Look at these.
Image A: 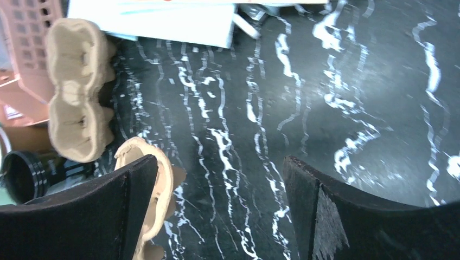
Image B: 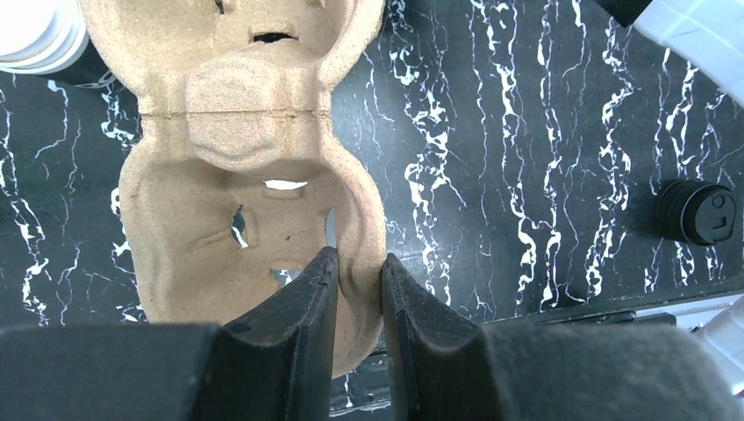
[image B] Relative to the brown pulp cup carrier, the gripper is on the right.
